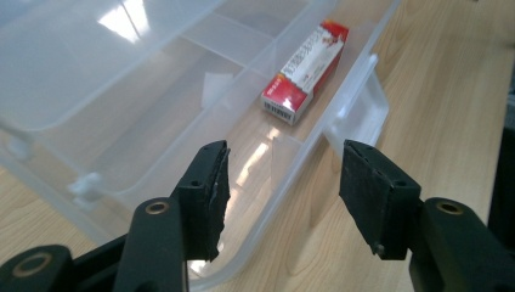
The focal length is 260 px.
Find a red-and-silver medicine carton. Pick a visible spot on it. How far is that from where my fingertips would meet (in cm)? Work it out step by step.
Where the fingertips would meet: pixel (280, 163), depth ≈ 11.4 cm
Red-and-silver medicine carton: pixel (288, 94), depth ≈ 26.2 cm
Forward = object depth - fingertip depth = 26.2 - 11.4 = 14.8 cm
Right of the fingertips ≈ 2.1 cm
Down from the fingertips ≈ -5.9 cm
Distance = sqrt(forward^2 + right^2 + down^2) = sqrt(14.8^2 + 2.1^2 + (-5.9)^2) = 16.1 cm
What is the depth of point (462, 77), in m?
0.305
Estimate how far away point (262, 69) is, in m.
0.312
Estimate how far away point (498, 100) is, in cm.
28.7
